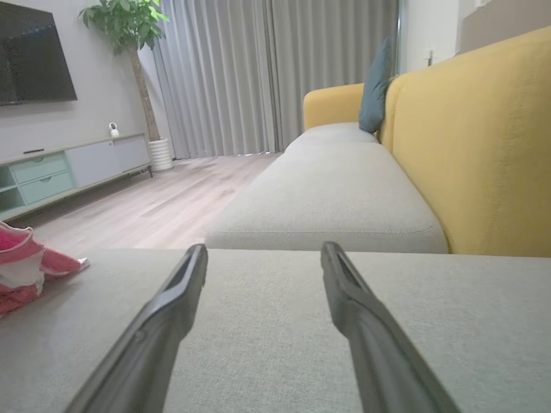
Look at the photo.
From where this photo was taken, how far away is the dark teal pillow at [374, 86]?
Estimated at 5.7 ft.
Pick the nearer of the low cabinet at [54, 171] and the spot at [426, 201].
The spot at [426, 201] is closest.
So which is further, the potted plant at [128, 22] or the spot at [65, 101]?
The farther one is the potted plant at [128, 22].
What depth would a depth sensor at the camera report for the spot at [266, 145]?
About 12.9 ft from the camera.
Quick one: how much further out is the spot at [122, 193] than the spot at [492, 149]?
by 7.1 ft
